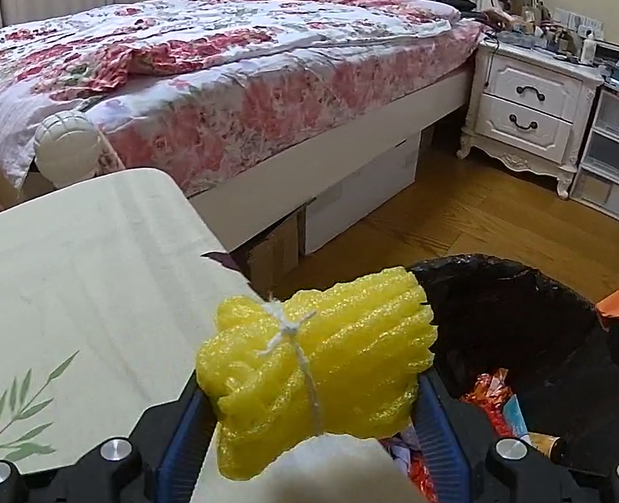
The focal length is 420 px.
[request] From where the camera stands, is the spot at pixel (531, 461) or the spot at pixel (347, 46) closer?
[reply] the spot at pixel (531, 461)
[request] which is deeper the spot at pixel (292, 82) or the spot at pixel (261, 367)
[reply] the spot at pixel (292, 82)
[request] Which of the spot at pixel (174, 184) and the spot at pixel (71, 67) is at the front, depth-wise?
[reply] the spot at pixel (174, 184)
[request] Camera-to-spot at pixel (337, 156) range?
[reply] 104.5 centimetres
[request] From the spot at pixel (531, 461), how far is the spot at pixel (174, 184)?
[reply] 31.7 centimetres
